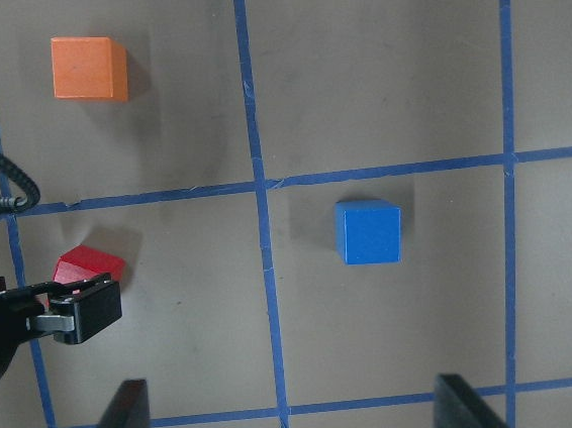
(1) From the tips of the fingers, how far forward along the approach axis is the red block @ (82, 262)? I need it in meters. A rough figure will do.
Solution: 0.26 meters.
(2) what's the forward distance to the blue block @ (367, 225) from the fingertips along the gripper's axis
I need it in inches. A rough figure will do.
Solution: 10 inches.
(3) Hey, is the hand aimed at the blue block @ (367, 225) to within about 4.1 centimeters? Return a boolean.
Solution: False
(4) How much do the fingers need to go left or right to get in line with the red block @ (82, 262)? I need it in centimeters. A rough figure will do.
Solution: Left: 17 centimeters.
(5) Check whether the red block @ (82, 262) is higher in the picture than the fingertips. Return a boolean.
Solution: True.
